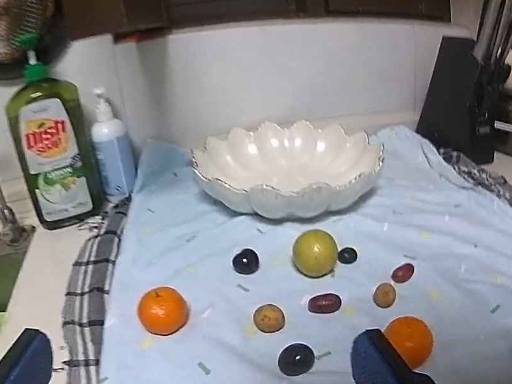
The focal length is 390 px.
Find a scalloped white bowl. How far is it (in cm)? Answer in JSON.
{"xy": [299, 172], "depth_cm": 61.5}
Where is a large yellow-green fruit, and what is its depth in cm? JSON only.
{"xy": [313, 248], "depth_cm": 38.0}
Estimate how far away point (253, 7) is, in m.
0.711
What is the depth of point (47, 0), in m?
0.476
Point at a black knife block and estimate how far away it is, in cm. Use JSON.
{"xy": [450, 123], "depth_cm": 59.5}
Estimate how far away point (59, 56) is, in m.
0.558
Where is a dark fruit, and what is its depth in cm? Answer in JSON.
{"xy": [295, 360], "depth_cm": 28.6}
